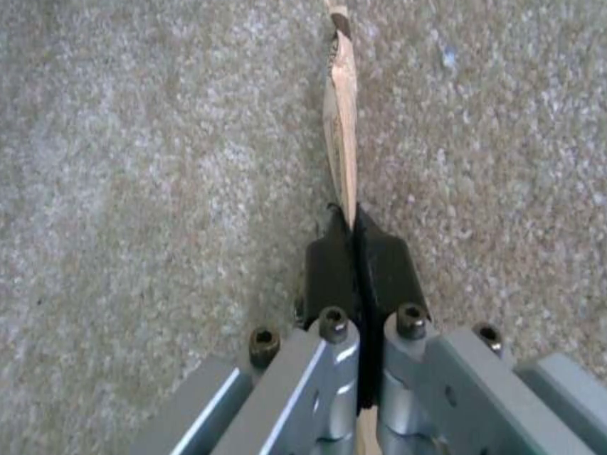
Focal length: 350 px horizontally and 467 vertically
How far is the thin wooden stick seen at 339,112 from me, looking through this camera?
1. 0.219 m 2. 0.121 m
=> 2
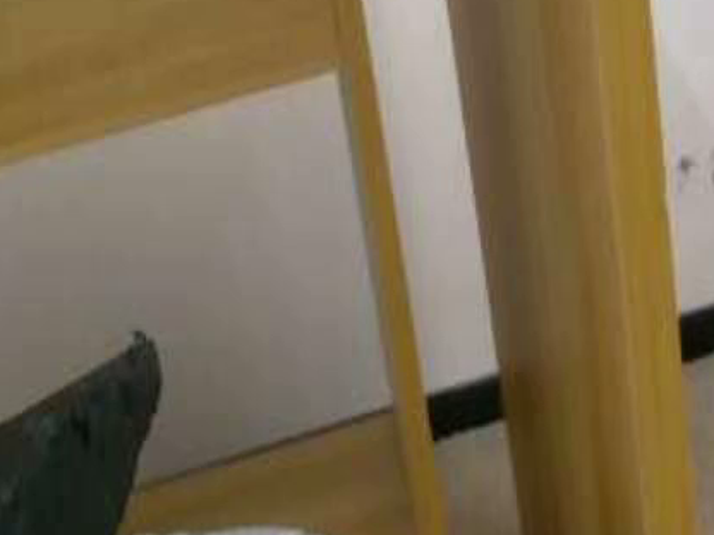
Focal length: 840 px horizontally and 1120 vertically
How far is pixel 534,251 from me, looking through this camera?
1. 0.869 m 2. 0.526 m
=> 2
